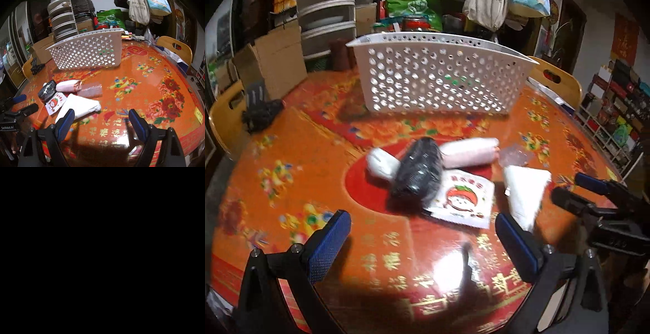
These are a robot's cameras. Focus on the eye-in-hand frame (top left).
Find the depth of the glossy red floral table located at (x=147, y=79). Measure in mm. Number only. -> 197
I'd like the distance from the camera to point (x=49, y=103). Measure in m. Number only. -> 0.180
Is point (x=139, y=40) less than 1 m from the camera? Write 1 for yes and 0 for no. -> 1
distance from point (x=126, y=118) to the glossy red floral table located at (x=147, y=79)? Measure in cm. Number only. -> 13.1
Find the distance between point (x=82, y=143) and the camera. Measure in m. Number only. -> 0.113
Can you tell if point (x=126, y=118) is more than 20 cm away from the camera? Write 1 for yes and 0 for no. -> 0
